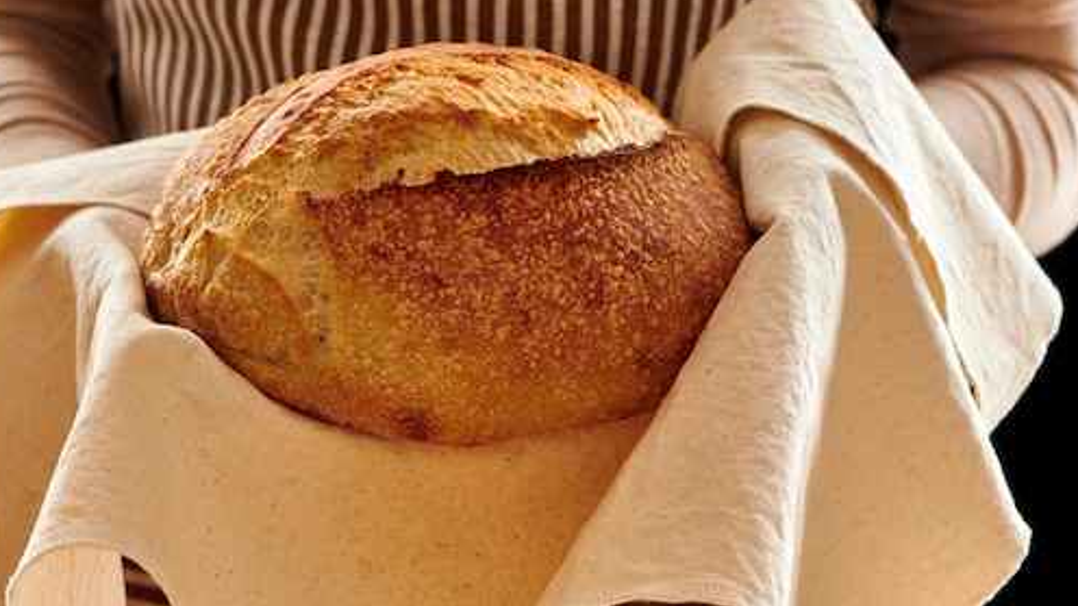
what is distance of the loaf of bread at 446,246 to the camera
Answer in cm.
About 97 centimeters.
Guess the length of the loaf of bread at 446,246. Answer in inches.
Approximately 9 inches.
